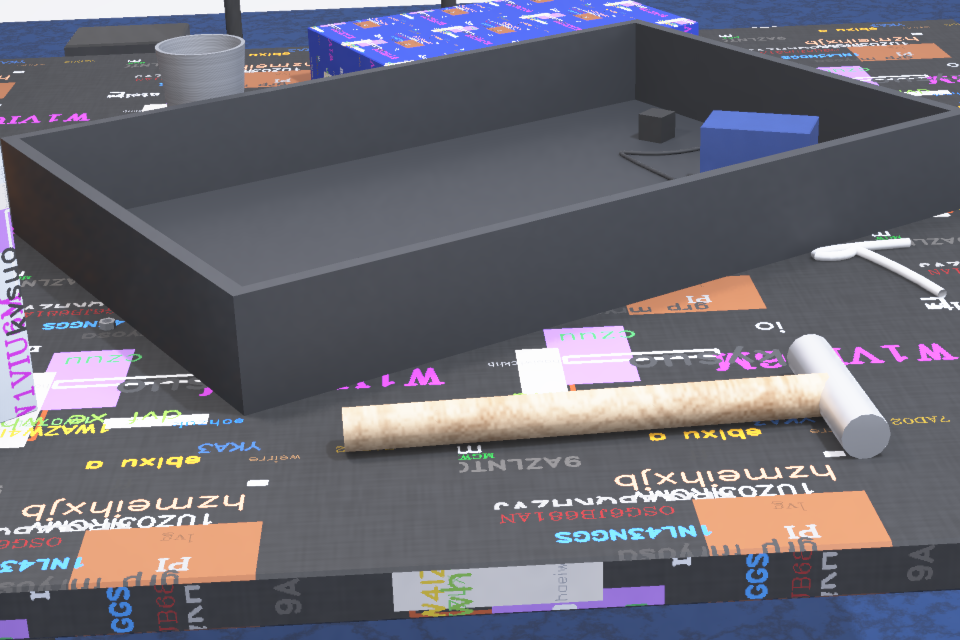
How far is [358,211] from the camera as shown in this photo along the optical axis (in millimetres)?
1325

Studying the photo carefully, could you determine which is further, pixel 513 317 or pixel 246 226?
pixel 246 226

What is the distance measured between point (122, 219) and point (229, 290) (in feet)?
0.512

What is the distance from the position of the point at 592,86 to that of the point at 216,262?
473 millimetres

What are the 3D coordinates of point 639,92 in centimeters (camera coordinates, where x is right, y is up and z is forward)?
(14.7, 21.0, 158.7)

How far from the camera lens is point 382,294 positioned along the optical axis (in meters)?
1.029

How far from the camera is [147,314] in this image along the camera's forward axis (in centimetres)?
110.2

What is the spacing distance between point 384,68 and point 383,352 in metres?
0.461

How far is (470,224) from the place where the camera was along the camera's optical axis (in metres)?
1.289

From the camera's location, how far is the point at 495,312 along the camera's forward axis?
1.081m

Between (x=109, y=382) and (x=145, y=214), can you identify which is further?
(x=145, y=214)

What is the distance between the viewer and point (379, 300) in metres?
1.029

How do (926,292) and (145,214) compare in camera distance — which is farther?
(145,214)

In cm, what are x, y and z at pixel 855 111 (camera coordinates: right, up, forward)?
(29.6, 16.4, 135.7)

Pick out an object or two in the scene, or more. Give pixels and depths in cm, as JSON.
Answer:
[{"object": "hammer", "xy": [637, 409], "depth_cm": 95.2}]

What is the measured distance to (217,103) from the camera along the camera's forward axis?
1.362m

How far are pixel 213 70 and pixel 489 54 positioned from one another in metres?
0.253

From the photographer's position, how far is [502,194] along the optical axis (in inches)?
53.23
